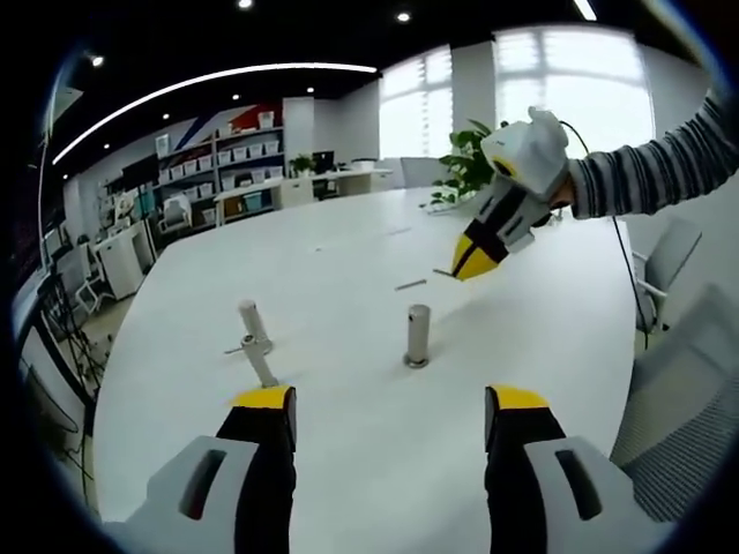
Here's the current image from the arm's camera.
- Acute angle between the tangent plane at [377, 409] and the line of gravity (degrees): 90°
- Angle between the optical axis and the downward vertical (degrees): 62°
